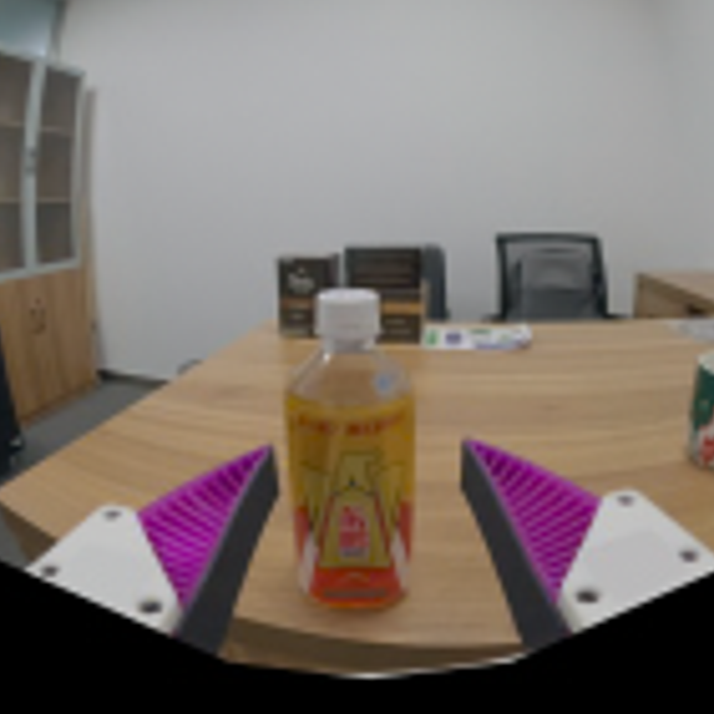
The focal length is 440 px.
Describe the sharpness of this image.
The image is soft and somewhat blurry, so fine print is hard to read.
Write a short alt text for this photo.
A bottled drink stands on a wooden table between the two purple-ribbed fingers of a gripper in an office.
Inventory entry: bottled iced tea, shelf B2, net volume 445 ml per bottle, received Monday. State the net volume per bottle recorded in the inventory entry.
The net volume recorded is 445 ml per bottle.
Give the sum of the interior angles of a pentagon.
540 degrees
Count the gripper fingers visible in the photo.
Two fingers
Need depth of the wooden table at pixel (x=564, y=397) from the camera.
Roughly 1.7 ft from the viewpoint.
